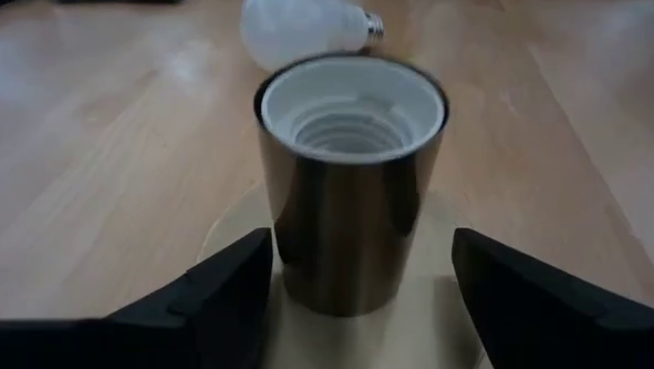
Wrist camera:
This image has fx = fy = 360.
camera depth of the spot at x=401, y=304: 0.126 m.
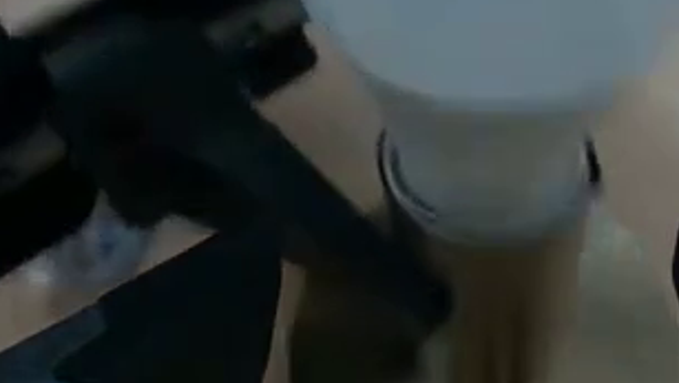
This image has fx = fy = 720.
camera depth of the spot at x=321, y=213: 0.137 m.
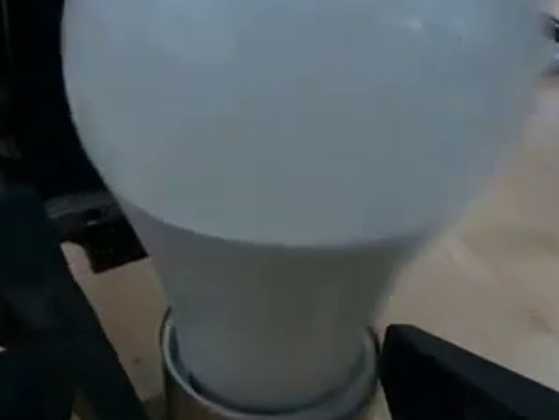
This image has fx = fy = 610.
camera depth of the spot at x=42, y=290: 0.122 m.
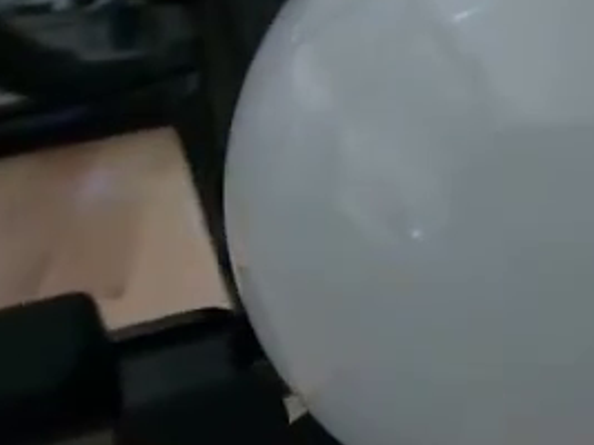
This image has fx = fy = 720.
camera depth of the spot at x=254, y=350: 0.135 m.
